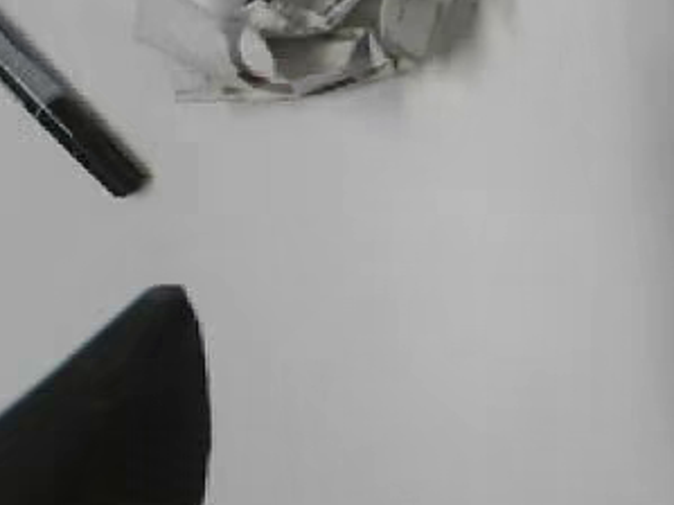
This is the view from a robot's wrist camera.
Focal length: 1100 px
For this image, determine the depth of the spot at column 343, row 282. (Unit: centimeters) ~25.8 centimeters.
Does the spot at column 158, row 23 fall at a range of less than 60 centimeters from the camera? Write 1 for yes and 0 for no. 1
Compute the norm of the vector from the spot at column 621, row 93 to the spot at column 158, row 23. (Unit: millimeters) ~101 millimeters.
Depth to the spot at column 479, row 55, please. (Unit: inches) ~9.4 inches.
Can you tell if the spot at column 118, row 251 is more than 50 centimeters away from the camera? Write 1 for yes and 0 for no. 0
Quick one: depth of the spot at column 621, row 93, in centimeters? ~22.8 centimeters.
